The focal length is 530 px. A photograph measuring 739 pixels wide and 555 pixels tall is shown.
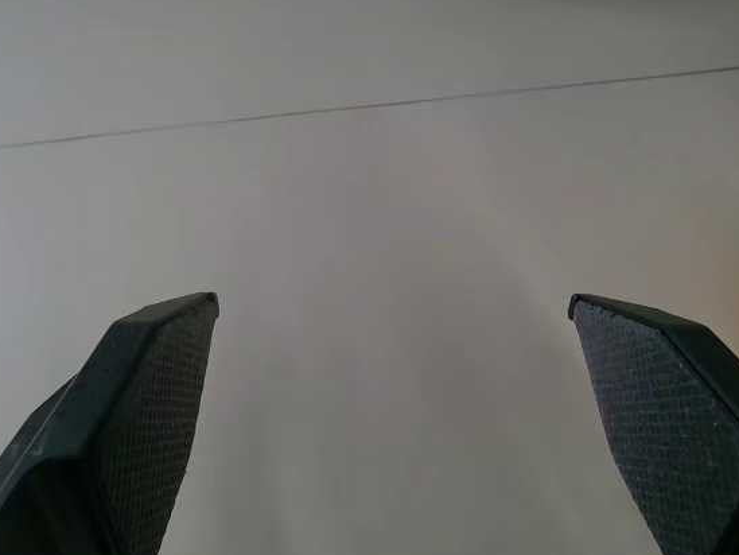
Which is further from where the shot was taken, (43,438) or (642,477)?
(642,477)

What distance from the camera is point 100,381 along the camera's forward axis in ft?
0.207

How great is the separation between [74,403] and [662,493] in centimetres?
7.7

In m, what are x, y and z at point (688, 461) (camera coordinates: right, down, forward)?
(0.040, 0.023, 0.068)

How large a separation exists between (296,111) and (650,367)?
19.0cm

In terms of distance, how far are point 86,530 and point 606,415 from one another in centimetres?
7.9

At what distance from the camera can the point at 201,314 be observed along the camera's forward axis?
9.3cm

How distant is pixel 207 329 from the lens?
9.7 cm

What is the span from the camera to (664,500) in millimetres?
74

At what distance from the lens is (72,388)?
0.062m

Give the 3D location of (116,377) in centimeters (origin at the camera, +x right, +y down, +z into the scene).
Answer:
(-3.1, 1.2, 6.3)

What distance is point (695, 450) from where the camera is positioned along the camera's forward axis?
0.067 meters

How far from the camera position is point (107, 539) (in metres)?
0.060

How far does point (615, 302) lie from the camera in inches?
3.72

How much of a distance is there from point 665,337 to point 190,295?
0.252 feet

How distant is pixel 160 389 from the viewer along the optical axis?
7.2 centimetres

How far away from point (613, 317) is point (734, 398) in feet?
0.084

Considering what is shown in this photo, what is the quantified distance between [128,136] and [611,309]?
0.208 meters

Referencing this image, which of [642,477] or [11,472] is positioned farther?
[642,477]

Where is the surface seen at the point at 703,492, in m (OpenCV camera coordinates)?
(0.040, 0.026, 0.066)
